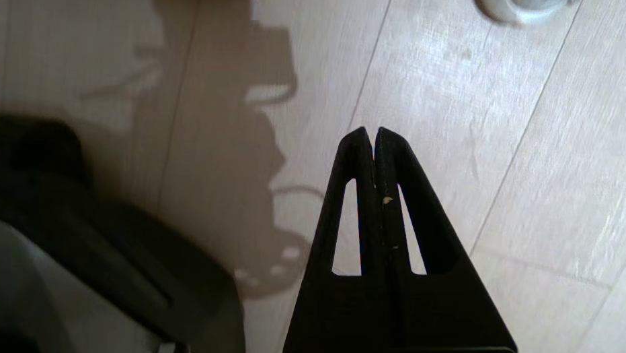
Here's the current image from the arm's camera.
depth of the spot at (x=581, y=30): 0.45 meters
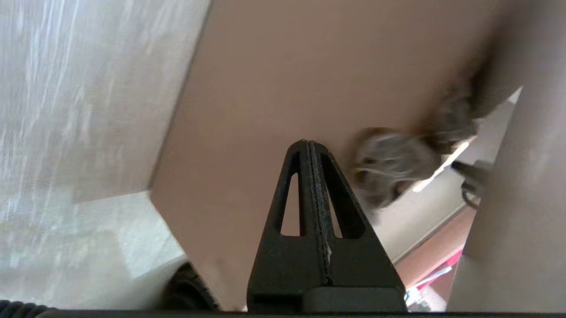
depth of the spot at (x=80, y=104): 0.16 meters
